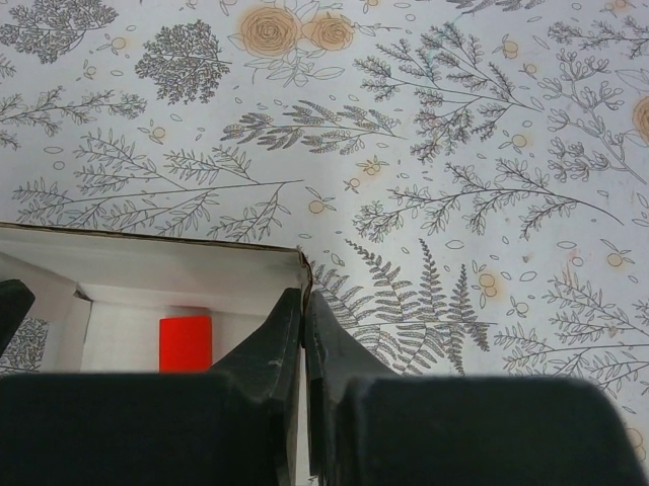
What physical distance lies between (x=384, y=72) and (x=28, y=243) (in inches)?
8.93

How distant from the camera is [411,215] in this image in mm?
262

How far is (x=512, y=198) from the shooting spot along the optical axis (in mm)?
269

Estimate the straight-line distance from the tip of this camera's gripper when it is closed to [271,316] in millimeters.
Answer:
34

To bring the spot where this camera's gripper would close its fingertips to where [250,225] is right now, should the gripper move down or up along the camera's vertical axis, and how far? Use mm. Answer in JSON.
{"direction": "up", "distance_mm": 30}

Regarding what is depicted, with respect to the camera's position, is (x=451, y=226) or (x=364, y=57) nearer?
(x=451, y=226)

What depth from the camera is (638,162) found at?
0.28 meters

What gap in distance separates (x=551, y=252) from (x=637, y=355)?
2.83 inches

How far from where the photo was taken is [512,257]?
25.9 cm

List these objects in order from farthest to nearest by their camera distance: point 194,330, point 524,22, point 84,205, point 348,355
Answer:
point 524,22 → point 84,205 → point 194,330 → point 348,355

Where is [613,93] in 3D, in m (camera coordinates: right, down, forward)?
(0.188, -0.098, 0.293)

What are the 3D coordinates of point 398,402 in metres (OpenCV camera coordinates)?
(0.005, 0.012, 0.032)

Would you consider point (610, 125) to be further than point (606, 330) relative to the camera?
Yes

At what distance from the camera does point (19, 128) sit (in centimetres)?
26.0

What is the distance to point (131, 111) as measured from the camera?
0.27 meters

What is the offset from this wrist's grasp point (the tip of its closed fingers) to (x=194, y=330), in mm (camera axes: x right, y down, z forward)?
(-60, 26, 75)

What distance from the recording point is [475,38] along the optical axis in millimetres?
298

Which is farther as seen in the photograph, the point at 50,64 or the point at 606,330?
the point at 50,64

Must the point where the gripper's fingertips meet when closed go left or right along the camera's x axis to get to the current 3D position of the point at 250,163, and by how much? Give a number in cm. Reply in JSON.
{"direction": "left", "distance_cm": 3.7}

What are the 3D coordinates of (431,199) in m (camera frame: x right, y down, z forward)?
(0.063, -0.026, 0.265)

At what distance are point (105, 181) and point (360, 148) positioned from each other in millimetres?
154

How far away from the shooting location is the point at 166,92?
0.894 feet

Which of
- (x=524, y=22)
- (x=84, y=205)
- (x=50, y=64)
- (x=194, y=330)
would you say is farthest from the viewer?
(x=524, y=22)

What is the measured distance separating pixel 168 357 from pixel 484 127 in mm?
231

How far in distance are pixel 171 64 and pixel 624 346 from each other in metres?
0.32

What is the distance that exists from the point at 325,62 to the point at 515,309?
0.19m

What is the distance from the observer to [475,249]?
25.9cm
